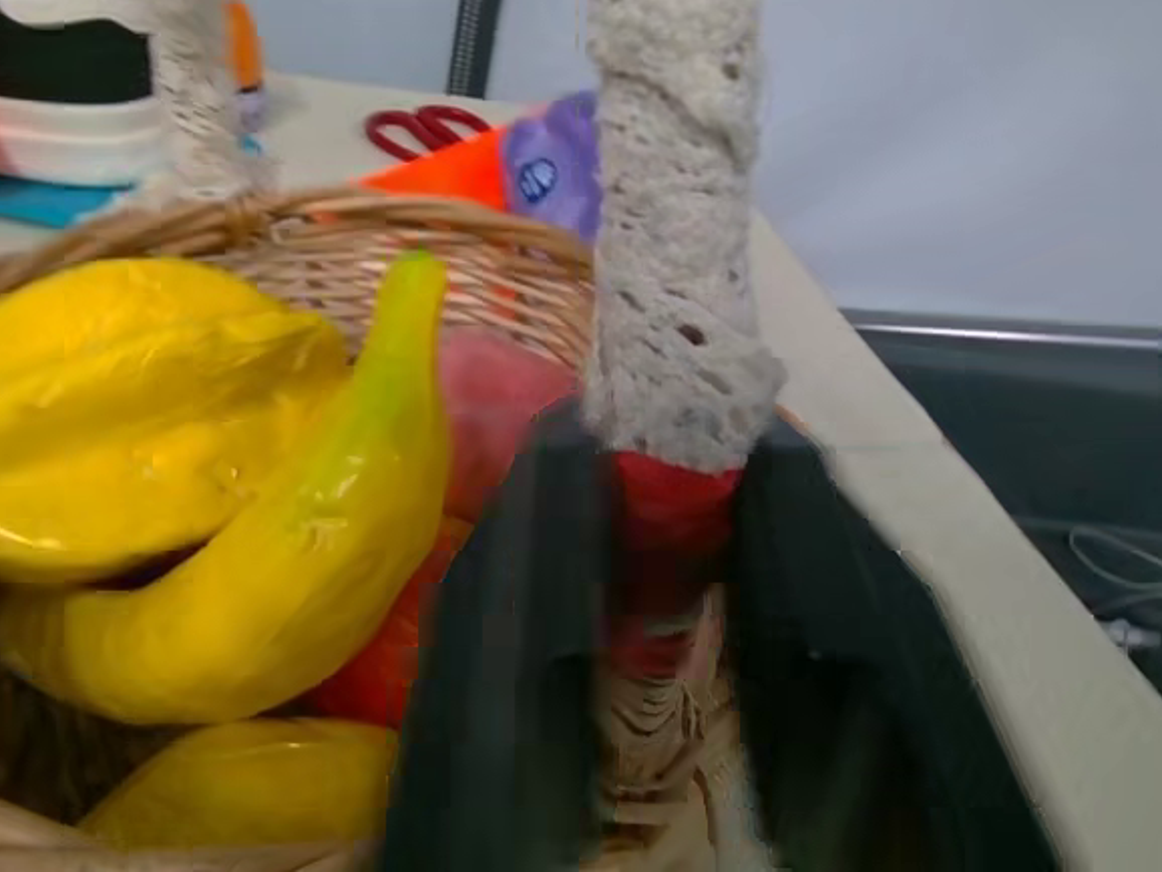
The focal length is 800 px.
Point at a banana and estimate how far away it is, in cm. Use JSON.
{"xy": [320, 533], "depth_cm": 12.8}
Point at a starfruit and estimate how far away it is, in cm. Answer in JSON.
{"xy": [117, 410], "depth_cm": 14.4}
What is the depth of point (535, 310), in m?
0.253
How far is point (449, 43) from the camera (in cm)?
77.0
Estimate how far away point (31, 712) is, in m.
0.165
